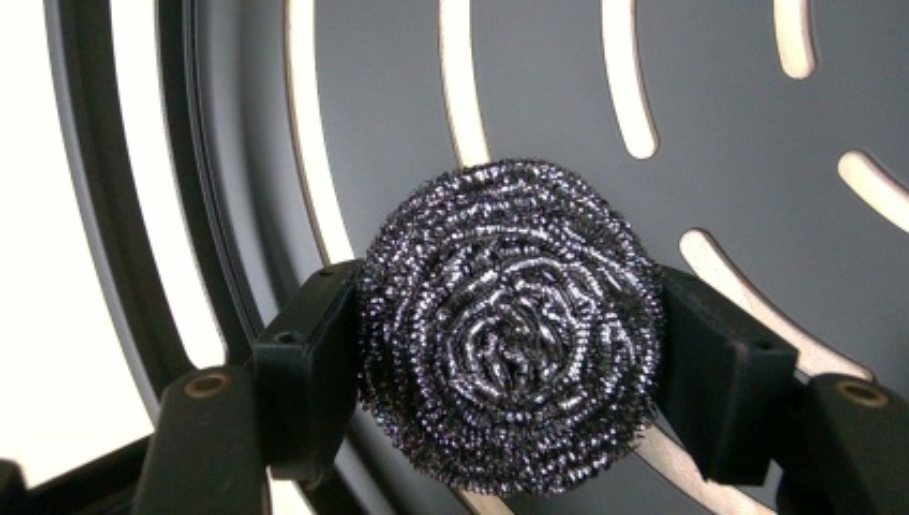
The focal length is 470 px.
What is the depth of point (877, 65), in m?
0.111
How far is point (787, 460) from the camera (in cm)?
6.3
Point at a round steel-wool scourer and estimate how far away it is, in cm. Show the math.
Position in the image: (513, 307)
Edges: (363, 328), (661, 328)
Apparent size = 661 − 363 = 298 px
Real size ≈ 4.5 cm
Distance = focal length × real size / apparent size = 470 × 4.5 / 298 = 7.1 cm
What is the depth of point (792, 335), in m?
0.114
